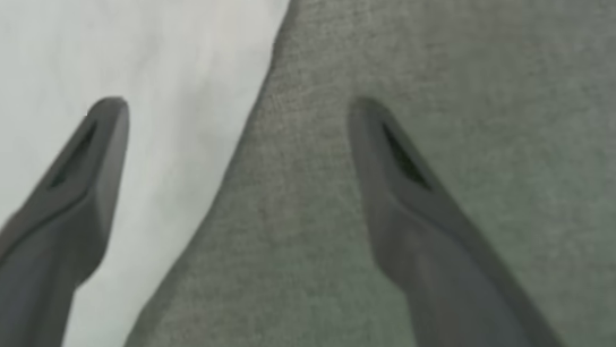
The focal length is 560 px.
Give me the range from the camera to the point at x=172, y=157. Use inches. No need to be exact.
About 5 in
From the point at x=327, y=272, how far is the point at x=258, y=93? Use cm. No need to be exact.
About 5 cm
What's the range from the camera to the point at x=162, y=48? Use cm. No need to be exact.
About 13 cm
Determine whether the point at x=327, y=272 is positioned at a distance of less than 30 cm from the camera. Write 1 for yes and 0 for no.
1
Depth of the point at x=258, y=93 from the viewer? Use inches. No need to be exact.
About 5 in
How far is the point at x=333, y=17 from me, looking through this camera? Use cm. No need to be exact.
About 13 cm
